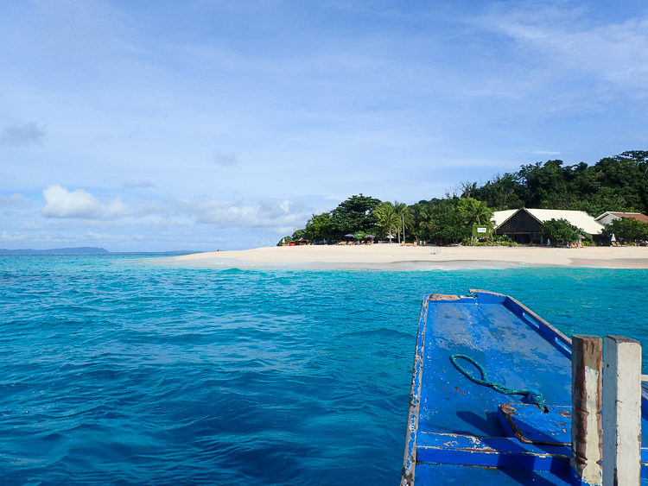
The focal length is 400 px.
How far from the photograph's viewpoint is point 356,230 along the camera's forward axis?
192 ft

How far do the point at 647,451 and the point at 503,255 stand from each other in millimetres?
32785

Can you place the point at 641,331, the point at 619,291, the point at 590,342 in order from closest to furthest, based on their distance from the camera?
the point at 590,342, the point at 641,331, the point at 619,291

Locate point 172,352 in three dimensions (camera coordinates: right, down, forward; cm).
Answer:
(-318, 230, 833)

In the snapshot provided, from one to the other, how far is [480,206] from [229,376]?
4605cm

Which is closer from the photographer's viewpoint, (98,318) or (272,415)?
(272,415)

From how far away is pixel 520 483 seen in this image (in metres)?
2.35

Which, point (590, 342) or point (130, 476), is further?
point (130, 476)

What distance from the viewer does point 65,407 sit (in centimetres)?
565

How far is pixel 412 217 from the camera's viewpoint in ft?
176

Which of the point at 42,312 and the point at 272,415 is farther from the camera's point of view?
the point at 42,312

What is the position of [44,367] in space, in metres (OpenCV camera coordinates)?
(-5.23, 2.33, 7.43)

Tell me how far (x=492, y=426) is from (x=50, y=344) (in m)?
9.82

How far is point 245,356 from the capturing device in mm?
7922

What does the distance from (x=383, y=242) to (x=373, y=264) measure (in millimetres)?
27815

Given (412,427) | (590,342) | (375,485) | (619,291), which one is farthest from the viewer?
(619,291)

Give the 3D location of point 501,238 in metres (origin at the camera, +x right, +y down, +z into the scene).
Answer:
(20.99, -0.51, 46.91)

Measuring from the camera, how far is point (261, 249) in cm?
5038

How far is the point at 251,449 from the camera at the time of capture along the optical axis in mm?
4527

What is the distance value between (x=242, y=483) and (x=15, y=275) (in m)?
35.6

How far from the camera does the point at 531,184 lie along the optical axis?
6381cm

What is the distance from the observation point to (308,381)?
6.58 meters

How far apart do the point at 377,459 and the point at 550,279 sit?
1956 cm
